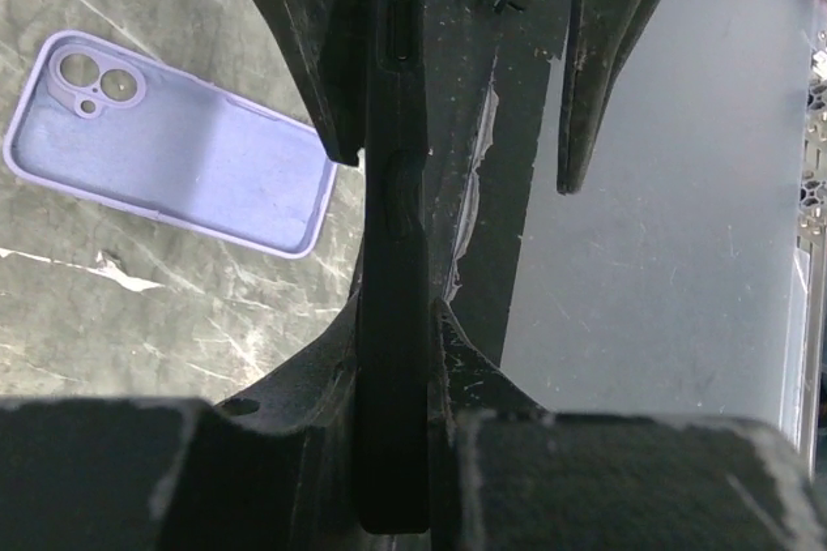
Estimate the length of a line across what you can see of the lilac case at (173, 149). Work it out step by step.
True span ≈ 7.8 cm
Edges: (151, 217), (197, 78)
Span in the image = √((197 - 151)² + (217 - 78)²) = 146 px
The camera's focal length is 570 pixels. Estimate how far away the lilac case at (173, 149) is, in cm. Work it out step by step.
Depth = focal length × true span / span in the image = 570 × 7.8 / 146 = 30.5 cm
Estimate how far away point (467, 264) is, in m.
0.38
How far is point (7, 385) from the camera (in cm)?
25.1
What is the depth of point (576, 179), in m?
0.13
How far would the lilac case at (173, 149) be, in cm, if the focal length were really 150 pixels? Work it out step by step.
Depth = focal length × true span / span in the image = 150 × 7.8 / 146 = 8.0 cm
